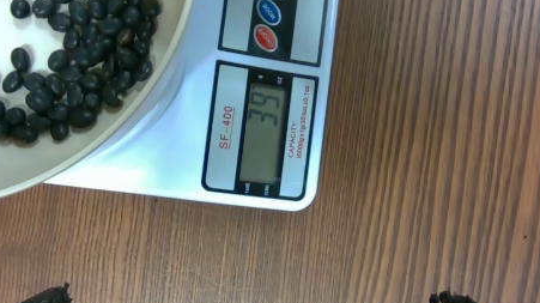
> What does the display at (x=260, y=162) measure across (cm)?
about 2.0 cm
